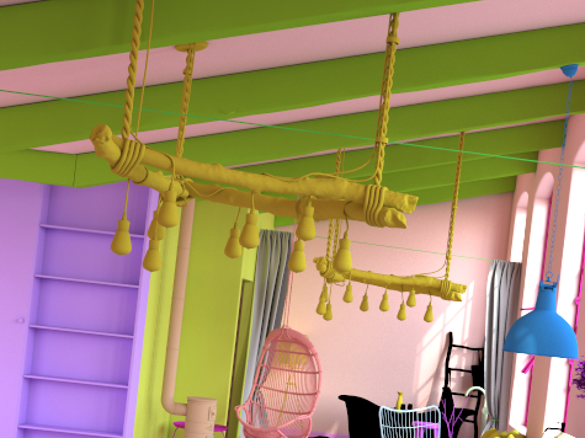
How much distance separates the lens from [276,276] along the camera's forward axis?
1389cm

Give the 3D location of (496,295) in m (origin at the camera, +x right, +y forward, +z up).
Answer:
(2.56, 13.55, -0.96)

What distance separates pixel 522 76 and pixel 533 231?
4.65 metres

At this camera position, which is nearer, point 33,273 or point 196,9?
point 196,9

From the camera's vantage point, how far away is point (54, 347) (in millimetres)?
10577

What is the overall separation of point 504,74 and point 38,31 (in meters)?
3.24

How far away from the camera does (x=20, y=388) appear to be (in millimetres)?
10331

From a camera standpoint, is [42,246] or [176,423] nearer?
[42,246]

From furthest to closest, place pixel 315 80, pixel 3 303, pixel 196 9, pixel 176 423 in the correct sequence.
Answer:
pixel 176 423 > pixel 3 303 > pixel 315 80 > pixel 196 9

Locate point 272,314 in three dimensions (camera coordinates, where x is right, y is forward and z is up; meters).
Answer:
(-0.25, 13.73, -1.20)

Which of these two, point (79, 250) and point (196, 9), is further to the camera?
point (79, 250)

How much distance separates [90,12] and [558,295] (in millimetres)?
6463

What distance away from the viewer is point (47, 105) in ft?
25.0

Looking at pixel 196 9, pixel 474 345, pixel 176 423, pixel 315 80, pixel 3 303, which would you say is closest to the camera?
pixel 196 9

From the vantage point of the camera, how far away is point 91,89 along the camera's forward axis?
7.48 m

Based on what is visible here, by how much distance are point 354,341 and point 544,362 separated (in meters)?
4.96

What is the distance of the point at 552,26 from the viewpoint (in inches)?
292

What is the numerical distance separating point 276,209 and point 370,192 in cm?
96

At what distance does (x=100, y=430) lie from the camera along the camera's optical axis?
412 inches

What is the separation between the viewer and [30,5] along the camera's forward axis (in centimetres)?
559

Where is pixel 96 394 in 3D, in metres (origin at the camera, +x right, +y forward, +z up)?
(-1.86, 10.51, -1.68)

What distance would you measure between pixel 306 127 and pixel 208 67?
234 centimetres

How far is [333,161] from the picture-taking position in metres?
11.5
